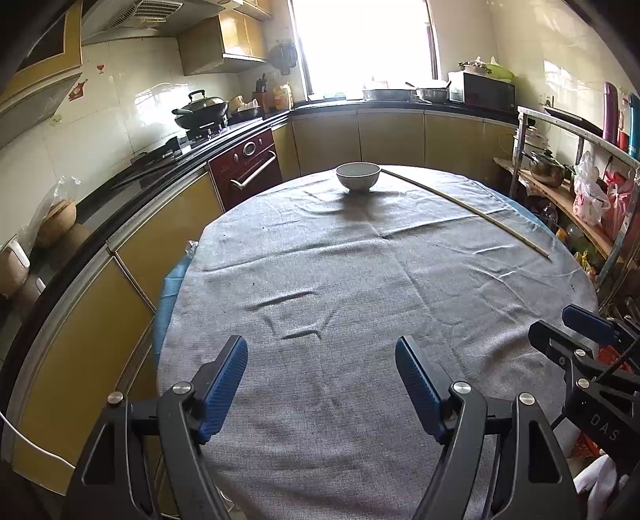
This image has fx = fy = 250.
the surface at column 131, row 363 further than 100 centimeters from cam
no
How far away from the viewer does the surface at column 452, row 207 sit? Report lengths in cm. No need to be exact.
50
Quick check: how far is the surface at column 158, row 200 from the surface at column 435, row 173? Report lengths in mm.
787
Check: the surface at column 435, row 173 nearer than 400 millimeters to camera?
no
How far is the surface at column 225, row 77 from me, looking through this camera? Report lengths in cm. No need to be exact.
139
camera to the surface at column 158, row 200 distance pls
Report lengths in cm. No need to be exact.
50
